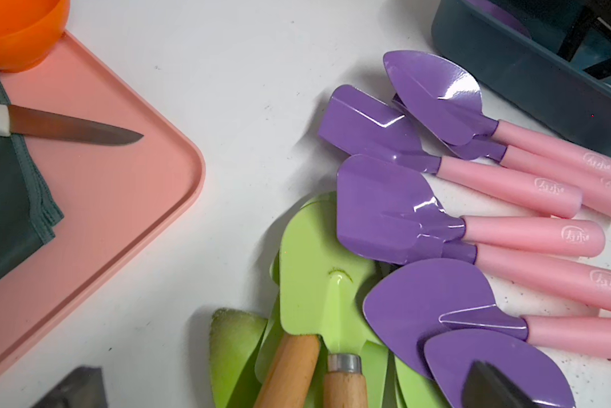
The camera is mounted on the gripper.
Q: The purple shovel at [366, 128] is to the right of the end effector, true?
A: yes
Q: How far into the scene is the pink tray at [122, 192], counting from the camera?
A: ~10.9 inches
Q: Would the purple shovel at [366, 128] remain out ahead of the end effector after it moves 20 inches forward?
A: no
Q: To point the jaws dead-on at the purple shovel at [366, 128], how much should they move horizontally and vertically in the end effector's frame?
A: 2.6 inches right / 1.2 inches down
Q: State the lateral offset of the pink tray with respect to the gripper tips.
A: 4.6 inches left
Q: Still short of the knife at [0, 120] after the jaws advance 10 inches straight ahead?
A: no
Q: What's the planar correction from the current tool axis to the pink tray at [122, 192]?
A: 4.6 inches left / 2.2 inches down
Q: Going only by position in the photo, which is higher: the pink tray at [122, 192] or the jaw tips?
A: the pink tray at [122, 192]
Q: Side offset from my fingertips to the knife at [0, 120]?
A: 8.2 inches left
